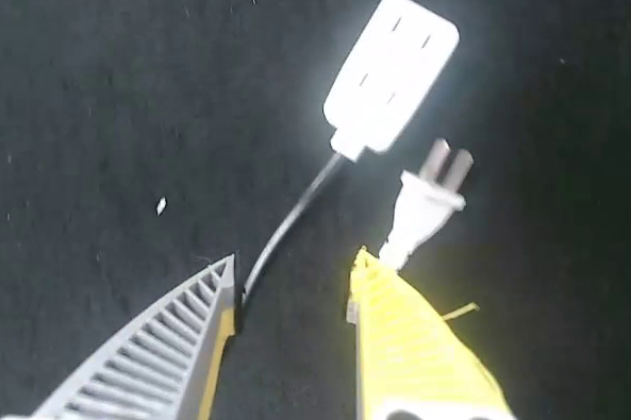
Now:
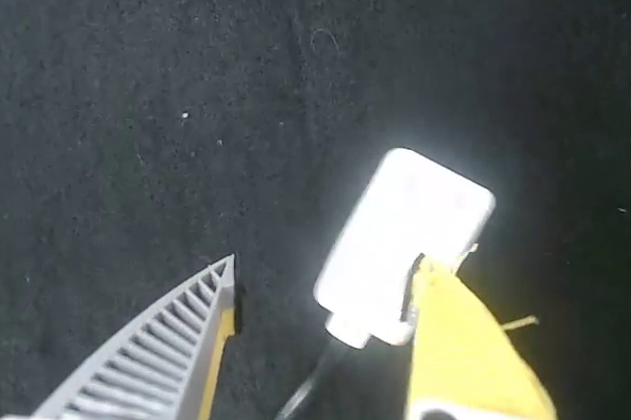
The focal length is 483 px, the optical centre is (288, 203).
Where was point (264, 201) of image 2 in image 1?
[286, 48]
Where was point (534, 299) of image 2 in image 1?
[483, 125]
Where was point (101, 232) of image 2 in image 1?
[155, 69]
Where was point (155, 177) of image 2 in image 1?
[201, 26]
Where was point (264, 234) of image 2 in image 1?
[284, 74]
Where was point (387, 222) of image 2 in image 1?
[380, 49]
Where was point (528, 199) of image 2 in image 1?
[486, 50]
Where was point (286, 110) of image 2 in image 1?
out of view
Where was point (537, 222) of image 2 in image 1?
[491, 68]
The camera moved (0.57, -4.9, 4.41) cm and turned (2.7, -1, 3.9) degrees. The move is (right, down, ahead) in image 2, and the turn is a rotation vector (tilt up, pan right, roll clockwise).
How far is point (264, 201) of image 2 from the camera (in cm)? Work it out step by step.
In image 1: (286, 48)
Lens distortion: small
Corrected for the turn = (286, 48) rotated by (-2.7, 1, -3.9) degrees = (285, 73)
Shift in y = 73 − 201 = -128 px
Pixels from centre = 73 − 203 = -130 px
Depth = (focal length × move down − pixels from centre × move ahead) ÷ shift = (483 × (-4.9) − (-130) × 4.41) ÷ (-128) = (-2366.7 − (-573.3)) ÷ (-128) = -1793.4 ÷ (-128) = 14.0 cm
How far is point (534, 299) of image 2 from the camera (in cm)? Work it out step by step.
In image 1: (483, 125)
Lens distortion: small
Corrected for the turn = (483, 125) rotated by (-2.7, 1, -3.9) degrees = (486, 134)
Shift in y = 134 − 299 = -165 px
Pixels from centre = 134 − 203 = -69 px
Depth = (focal length × move down − pixels from centre × move ahead) ÷ shift = (483 × (-4.9) − (-69) × 4.41) ÷ (-165) = (-2366.7 − (-304.29)) ÷ (-165) = -2062.41 ÷ (-165) = 12.5 cm
